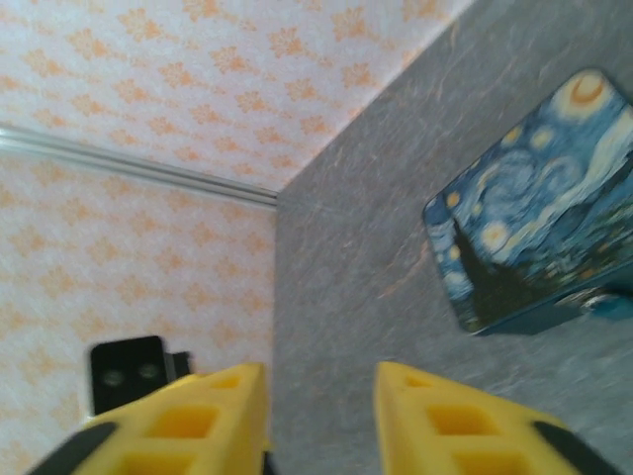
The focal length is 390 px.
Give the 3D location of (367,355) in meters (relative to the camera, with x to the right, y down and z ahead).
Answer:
(0.063, 0.164, 0.522)

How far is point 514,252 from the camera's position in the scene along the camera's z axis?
27.6cm

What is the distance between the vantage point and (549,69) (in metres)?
0.358

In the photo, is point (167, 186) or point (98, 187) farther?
point (167, 186)

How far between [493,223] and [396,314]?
8.74 inches

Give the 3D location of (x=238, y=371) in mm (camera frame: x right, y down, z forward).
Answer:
(-18, 30, 84)

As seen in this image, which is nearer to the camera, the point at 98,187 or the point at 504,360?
the point at 504,360

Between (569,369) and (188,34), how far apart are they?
59.2 centimetres

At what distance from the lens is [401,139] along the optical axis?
1.772 ft

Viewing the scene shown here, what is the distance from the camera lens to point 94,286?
0.724 meters

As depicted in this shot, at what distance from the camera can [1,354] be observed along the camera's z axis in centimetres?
62.6

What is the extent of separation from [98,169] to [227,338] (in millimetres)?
443

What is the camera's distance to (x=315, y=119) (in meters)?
0.707

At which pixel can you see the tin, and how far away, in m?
[534, 238], 0.265 m

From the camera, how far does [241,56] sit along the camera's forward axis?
1.888 ft

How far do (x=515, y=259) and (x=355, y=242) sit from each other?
33.1cm

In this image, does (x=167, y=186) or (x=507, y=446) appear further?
(x=167, y=186)

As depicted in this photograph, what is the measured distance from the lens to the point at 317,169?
756 millimetres
